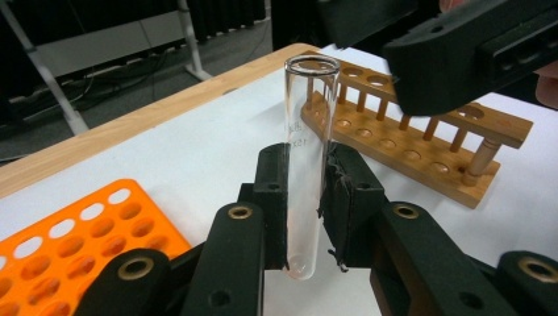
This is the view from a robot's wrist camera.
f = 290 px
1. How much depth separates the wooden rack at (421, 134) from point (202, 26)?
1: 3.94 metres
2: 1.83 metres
2
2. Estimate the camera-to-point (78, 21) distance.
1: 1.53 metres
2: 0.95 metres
1
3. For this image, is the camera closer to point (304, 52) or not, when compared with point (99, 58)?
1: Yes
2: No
1
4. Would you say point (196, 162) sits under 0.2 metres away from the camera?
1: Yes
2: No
2
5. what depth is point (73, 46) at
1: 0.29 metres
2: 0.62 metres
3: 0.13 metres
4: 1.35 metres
4
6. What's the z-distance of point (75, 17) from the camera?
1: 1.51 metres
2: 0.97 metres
1
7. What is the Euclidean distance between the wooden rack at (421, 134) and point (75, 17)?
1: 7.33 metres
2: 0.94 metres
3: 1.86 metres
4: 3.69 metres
3
